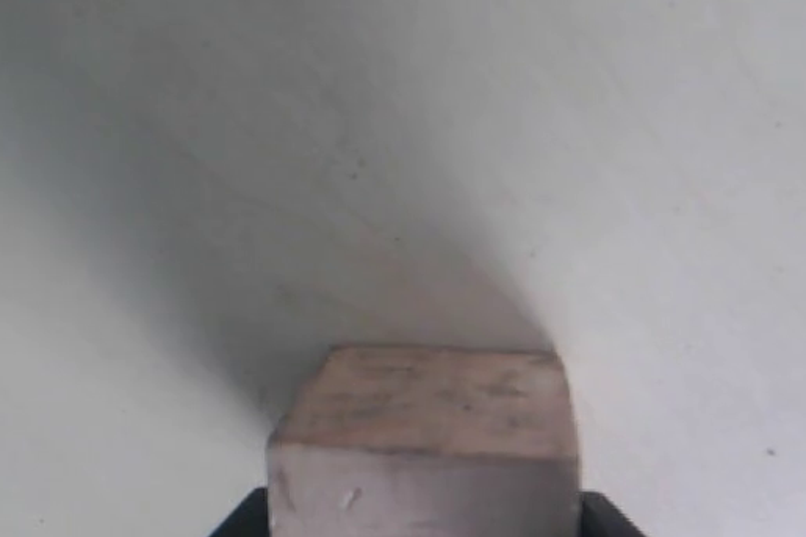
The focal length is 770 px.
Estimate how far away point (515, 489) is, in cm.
9.4
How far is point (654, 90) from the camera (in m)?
0.110
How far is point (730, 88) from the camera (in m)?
0.109
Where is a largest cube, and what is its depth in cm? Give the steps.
Location: (423, 464)
Edge pixels: (271, 520), (576, 536)
Apparent span = sqrt((576 - 271)^2 + (536 - 520)^2) = 305 px
True span ≈ 3.8 cm
Depth = focal length * true span / apparent span = 770 * 3.8 / 305 = 9.6 cm
